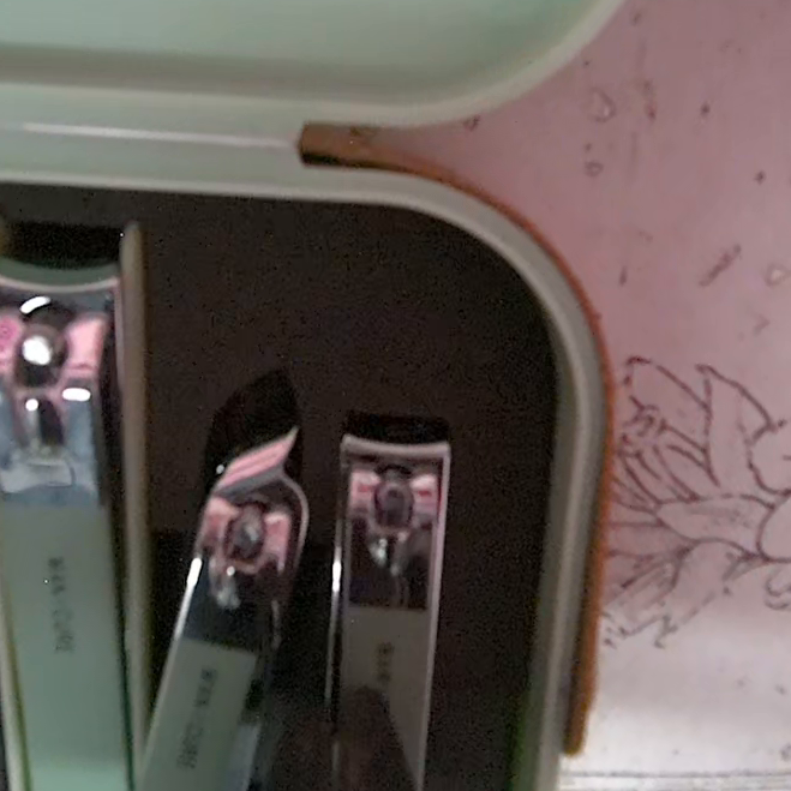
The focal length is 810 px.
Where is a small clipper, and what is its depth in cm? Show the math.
Pixel: (394, 471)
Edge pixels: (344, 601), (437, 607)
Size in the image = sqrt((437 - 344)^2 + (607 - 601)^2) = 93 px
True size: about 1.1 cm
Depth = focal length * true size / size in the image = 810 * 1.1 / 93 = 9.6 cm
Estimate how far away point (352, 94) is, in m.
0.083
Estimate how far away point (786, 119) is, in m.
0.096
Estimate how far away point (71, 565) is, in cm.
9.2
